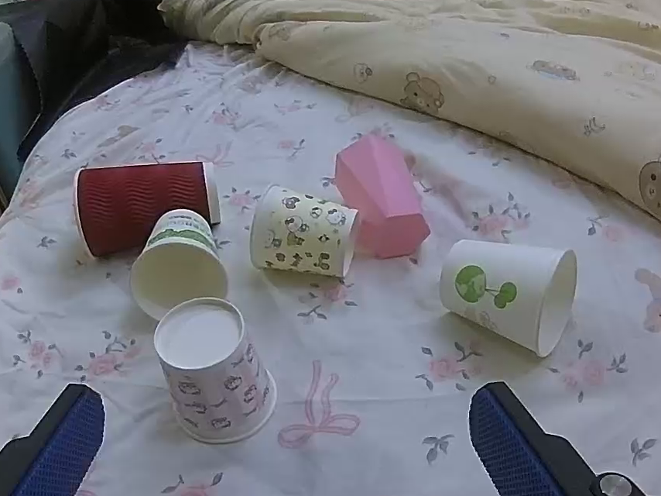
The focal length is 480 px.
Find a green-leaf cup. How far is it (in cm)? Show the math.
Location: (182, 260)
Opposite edges: (130, 276), (217, 248)
Span in pixels = √((217 - 130)² + (276 - 248)²) = 91 px
Physical span ≈ 6.8 cm
Distance = focal length × physical span / span in pixels = 480 × 6.8 / 91 = 35.9 cm
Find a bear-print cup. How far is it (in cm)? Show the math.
Location: (302, 233)
Opposite edges: (251, 225), (355, 238)
Span in pixels = √((355 - 251)² + (238 - 225)²) = 105 px
Physical span ≈ 7.6 cm
Distance = focal length × physical span / span in pixels = 480 × 7.6 / 105 = 34.7 cm
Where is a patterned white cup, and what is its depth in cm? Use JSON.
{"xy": [217, 373], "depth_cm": 24.9}
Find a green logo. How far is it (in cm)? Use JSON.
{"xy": [511, 295], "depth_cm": 26.5}
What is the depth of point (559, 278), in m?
0.268
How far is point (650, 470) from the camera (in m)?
0.194
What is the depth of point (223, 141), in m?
0.566
